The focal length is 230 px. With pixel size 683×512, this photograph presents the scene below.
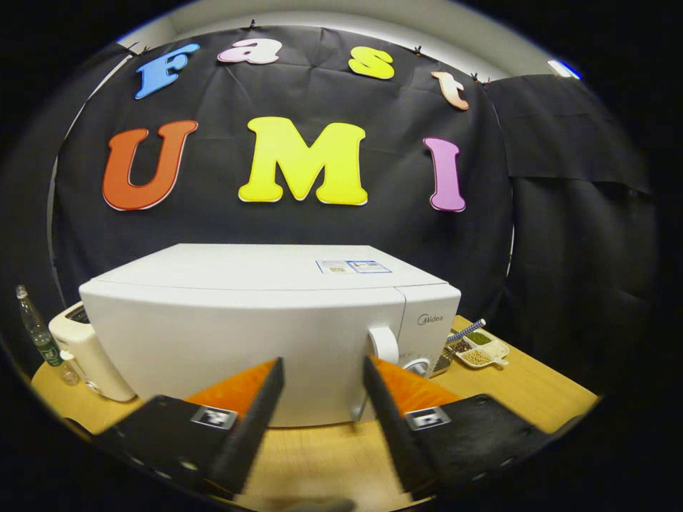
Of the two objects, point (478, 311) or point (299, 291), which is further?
point (478, 311)

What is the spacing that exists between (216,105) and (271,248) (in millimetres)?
534

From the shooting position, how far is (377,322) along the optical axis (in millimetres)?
185

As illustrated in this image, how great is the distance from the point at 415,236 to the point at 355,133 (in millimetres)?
399

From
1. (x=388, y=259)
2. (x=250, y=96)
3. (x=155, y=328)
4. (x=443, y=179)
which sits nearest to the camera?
(x=155, y=328)

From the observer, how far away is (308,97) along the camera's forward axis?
524mm

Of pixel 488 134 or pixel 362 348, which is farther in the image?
pixel 488 134

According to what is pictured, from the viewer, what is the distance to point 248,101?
469mm

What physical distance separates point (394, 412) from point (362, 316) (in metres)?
0.108

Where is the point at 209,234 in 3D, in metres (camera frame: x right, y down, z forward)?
(-0.329, -0.063, 0.499)

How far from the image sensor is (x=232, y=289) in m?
0.169

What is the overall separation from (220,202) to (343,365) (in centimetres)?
51.2

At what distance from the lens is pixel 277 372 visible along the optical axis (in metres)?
0.122

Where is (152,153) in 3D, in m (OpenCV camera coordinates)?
(-0.500, -0.321, 0.390)

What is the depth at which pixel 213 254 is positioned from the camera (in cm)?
28.7

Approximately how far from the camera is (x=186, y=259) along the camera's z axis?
247 millimetres

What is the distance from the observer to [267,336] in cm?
16.0

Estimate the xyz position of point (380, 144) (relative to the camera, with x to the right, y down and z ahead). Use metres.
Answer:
(0.122, -0.387, 0.611)

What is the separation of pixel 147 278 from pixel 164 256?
0.115m

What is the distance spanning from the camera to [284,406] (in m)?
0.188

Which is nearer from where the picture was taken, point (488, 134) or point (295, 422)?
point (295, 422)

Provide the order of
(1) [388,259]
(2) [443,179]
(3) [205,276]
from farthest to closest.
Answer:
(2) [443,179]
(1) [388,259]
(3) [205,276]

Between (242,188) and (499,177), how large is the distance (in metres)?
0.937
